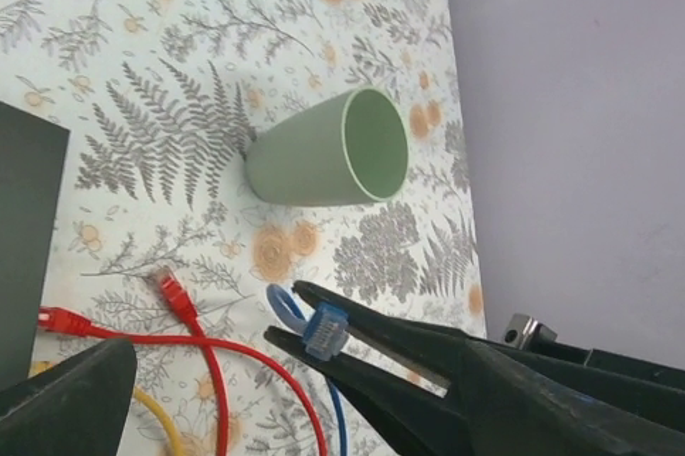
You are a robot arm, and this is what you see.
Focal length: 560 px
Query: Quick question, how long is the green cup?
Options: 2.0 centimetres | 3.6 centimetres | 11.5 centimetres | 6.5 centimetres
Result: 11.5 centimetres
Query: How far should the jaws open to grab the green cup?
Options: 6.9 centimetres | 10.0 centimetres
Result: 6.9 centimetres
